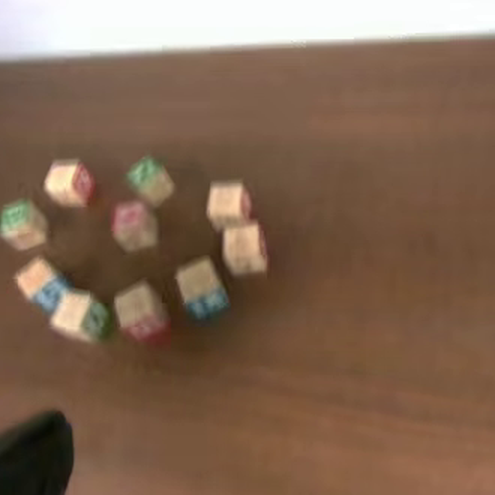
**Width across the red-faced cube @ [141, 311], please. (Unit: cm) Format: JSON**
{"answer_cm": 3.7}

